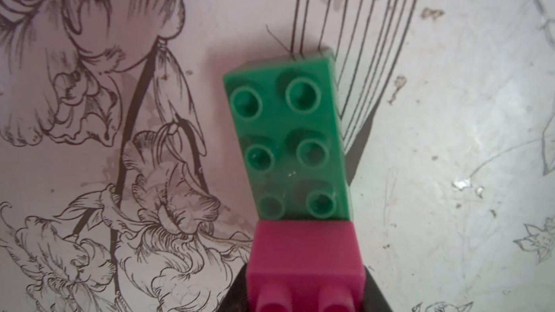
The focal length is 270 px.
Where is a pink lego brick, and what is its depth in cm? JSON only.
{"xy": [306, 273], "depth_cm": 7.1}
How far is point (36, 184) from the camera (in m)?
0.133
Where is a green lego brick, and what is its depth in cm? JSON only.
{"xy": [282, 94], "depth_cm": 7.5}
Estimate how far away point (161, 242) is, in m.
0.133
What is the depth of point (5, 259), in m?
0.161
